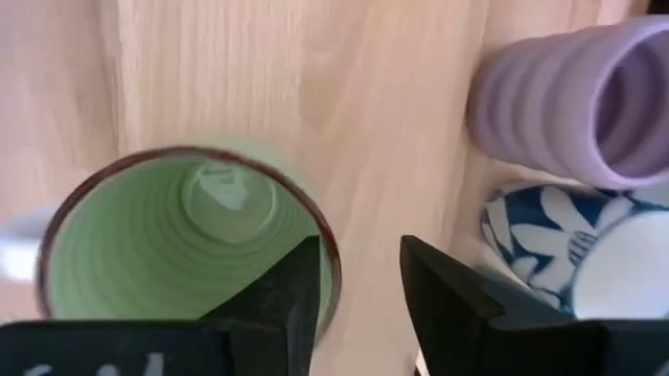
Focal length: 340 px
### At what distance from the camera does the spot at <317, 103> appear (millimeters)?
210

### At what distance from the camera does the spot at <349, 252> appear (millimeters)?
243

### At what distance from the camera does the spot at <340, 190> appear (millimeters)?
229

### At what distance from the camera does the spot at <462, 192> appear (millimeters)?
290

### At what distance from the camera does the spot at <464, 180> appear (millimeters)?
288

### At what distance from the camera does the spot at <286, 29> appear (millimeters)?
192

